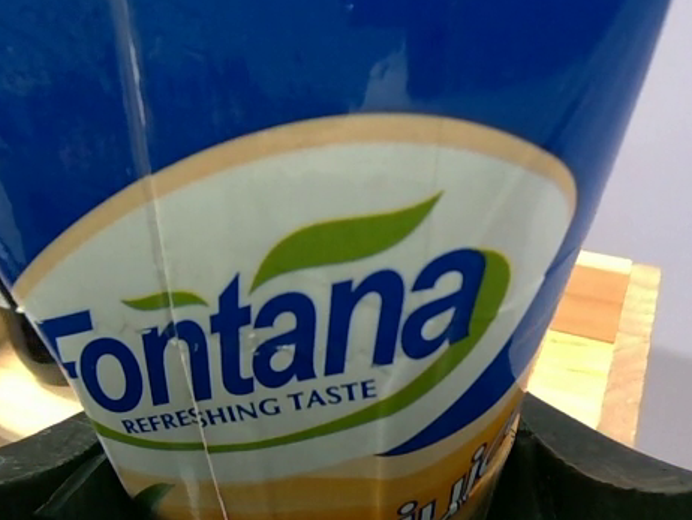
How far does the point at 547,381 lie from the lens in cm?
31.5

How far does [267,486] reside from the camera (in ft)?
0.243

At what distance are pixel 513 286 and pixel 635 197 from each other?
0.366m

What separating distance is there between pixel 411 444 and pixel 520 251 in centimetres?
2.8

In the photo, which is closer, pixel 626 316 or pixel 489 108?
pixel 489 108

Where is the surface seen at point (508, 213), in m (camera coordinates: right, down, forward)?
(0.016, -0.004, 0.057)

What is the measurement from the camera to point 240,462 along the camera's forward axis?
7.2 cm

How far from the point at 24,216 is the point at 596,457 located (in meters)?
0.075

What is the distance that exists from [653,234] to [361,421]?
1.241 ft

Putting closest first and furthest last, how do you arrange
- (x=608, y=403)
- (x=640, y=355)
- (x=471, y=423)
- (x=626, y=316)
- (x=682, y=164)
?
1. (x=471, y=423)
2. (x=608, y=403)
3. (x=640, y=355)
4. (x=626, y=316)
5. (x=682, y=164)

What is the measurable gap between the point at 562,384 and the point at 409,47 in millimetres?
300

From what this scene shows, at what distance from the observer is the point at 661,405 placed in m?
0.448

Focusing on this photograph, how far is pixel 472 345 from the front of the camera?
0.214 ft

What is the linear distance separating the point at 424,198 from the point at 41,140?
1.35 inches

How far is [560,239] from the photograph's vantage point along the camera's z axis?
0.062 m

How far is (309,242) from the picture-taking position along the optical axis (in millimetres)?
56

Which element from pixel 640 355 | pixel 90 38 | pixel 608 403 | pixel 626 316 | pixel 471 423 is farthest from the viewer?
pixel 626 316

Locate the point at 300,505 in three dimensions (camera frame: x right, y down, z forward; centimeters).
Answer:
(-0.6, 3.2, 7.6)

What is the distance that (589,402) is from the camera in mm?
299

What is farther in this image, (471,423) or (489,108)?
(471,423)

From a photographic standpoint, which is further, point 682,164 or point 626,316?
point 682,164

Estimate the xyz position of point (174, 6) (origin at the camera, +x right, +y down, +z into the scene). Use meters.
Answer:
(-0.013, -0.019, 0.045)

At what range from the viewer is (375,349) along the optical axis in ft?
0.207
